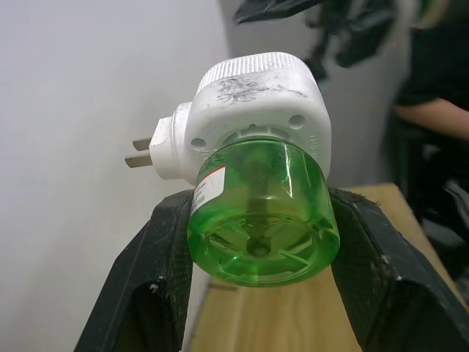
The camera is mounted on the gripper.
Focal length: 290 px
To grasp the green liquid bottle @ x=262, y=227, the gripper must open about 0.038 metres.
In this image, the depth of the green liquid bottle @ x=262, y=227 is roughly 0.070 metres.
